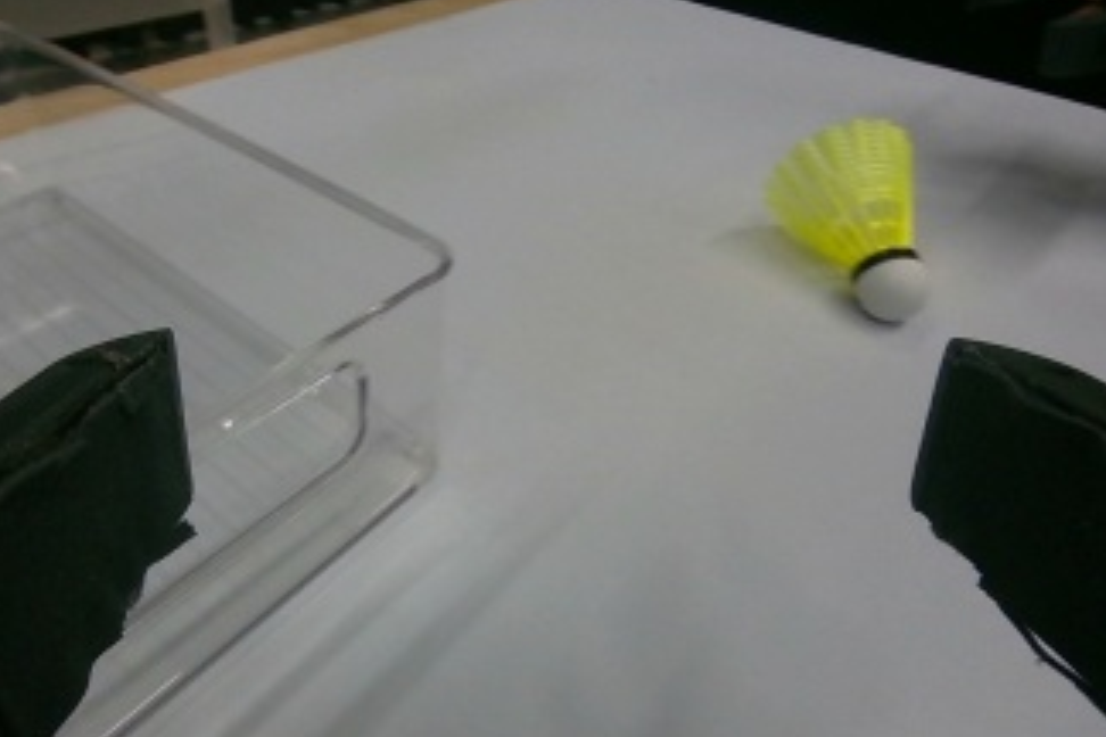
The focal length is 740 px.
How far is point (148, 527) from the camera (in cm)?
8.0
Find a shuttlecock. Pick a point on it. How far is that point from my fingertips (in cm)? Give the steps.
Where the fingertips would meet: pixel (544, 384), depth ~ 11.4 cm
Shuttlecock: pixel (861, 206), depth ~ 30.7 cm
Ahead = object depth - fingertip depth = 30.7 - 11.4 = 19.3 cm
Right of the fingertips ~ 14.9 cm
Down from the fingertips ~ -6.1 cm
Straight-line distance = sqrt(ahead**2 + right**2 + down**2) = sqrt(19.3**2 + 14.9**2 + (-6.1)**2) = 25.1 cm
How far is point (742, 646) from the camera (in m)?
0.194
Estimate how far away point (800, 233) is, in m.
0.330
